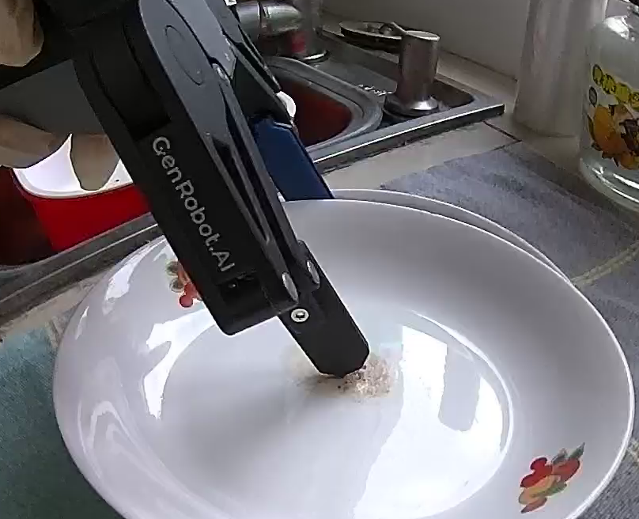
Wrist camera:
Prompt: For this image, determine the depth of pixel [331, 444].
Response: 16.0 centimeters.

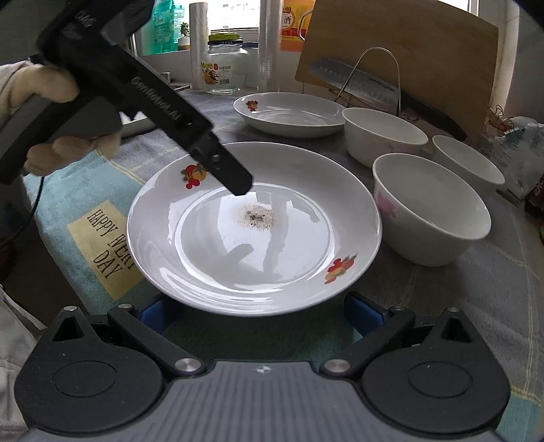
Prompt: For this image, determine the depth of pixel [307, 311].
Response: 15.4 centimeters.

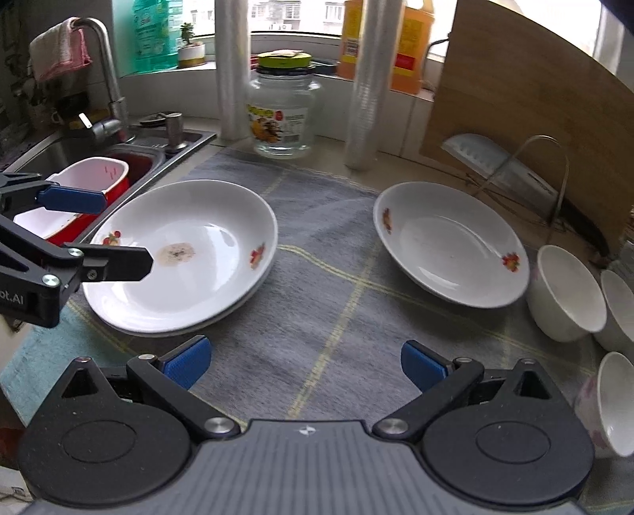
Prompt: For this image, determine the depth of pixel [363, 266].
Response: 28.1 centimeters.

